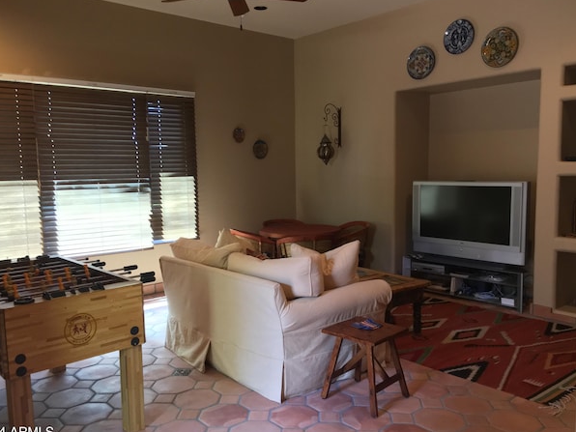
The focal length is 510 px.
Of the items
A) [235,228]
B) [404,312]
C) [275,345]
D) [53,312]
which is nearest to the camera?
[53,312]

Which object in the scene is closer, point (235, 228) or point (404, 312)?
point (404, 312)

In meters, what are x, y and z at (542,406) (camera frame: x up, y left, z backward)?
(-1.12, -1.50, -2.98)

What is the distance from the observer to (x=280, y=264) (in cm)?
315

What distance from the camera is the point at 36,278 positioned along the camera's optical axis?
9.53ft

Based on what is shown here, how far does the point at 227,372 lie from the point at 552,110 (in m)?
3.45

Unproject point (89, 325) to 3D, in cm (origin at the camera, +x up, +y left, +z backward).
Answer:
(-54, 99, -252)

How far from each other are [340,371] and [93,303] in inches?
59.5

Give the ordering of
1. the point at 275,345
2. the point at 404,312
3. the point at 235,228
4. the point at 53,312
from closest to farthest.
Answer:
the point at 53,312 < the point at 275,345 < the point at 404,312 < the point at 235,228

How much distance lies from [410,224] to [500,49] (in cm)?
210

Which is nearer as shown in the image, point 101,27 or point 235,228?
point 101,27

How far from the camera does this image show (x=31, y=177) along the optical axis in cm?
474

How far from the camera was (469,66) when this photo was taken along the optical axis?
4.92 metres

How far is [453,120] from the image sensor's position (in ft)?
18.8

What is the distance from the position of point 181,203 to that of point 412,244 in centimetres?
270

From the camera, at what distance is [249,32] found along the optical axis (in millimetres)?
6268

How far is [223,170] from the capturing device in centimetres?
612

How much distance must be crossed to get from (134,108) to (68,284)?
308 centimetres

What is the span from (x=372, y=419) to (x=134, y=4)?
15.0 ft

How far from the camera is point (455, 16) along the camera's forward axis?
4.98 metres

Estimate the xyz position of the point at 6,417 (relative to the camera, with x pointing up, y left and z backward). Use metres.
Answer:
(-1.18, 1.64, -2.94)

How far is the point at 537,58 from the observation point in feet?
14.6

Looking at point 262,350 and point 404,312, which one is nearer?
point 262,350
